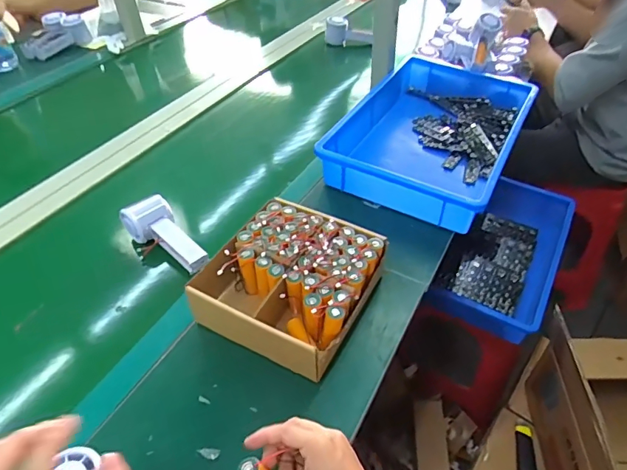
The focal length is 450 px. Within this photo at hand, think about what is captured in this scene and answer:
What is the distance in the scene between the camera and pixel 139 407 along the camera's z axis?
51.8cm

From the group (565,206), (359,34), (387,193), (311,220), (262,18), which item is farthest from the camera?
(262,18)

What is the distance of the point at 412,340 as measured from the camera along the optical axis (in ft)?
3.916

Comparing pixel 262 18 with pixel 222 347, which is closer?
pixel 222 347

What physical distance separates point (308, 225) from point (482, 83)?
619 millimetres

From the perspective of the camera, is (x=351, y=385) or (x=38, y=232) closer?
(x=351, y=385)

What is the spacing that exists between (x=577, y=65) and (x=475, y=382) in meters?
0.819

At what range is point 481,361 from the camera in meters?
1.093

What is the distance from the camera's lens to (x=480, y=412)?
44.20 inches

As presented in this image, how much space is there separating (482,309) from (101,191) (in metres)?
0.768

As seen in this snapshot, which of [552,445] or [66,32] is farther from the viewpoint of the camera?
[66,32]

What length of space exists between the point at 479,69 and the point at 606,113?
1.353 ft

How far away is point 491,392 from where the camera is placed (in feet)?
3.595

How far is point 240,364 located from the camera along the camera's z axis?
1.832ft

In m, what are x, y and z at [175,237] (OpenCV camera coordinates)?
(-0.203, 0.004, 0.687)

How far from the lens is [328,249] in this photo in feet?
1.904

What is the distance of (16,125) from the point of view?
4.356ft

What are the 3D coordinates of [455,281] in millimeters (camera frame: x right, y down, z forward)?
(295, 96, 914)

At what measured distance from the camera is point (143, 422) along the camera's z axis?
508mm

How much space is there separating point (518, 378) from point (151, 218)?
2.905 feet

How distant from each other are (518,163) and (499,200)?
1.267 feet

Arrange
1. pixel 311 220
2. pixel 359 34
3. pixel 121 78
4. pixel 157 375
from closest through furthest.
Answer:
pixel 157 375
pixel 311 220
pixel 359 34
pixel 121 78

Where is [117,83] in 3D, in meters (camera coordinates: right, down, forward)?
(-0.585, -0.454, 1.405)
